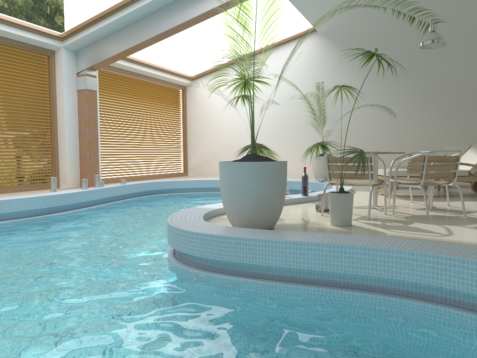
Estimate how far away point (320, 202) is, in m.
5.111
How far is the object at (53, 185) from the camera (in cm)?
785.1
